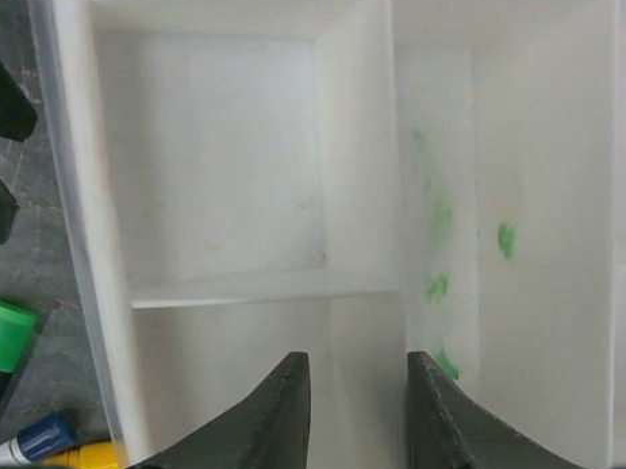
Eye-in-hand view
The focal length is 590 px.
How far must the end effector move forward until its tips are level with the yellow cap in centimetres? 6
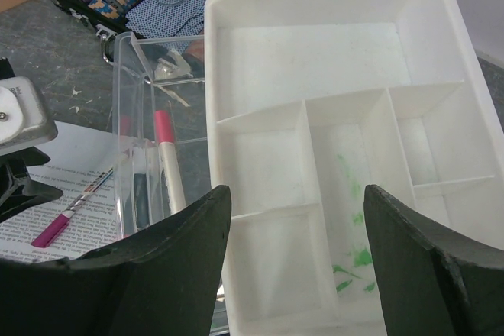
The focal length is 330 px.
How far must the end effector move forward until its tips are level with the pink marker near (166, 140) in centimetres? 10
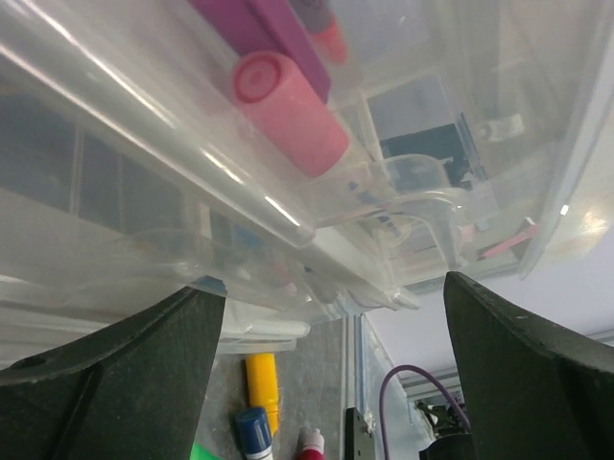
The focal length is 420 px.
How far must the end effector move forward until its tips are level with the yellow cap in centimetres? 4
